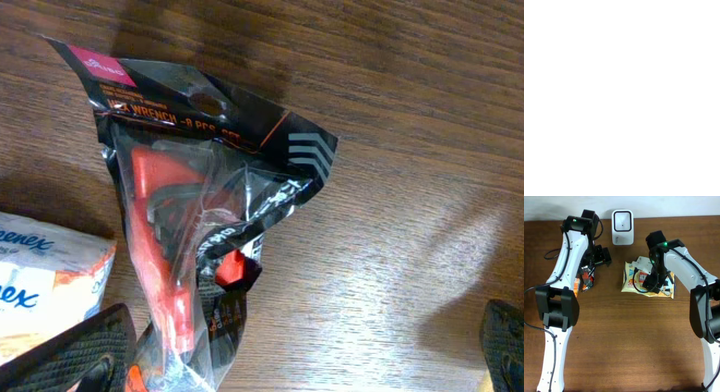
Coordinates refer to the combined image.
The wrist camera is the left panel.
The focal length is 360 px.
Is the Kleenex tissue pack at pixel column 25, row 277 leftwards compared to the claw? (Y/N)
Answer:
Y
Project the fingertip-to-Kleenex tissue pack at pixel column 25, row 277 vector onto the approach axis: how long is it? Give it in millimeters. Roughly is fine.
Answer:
19 mm
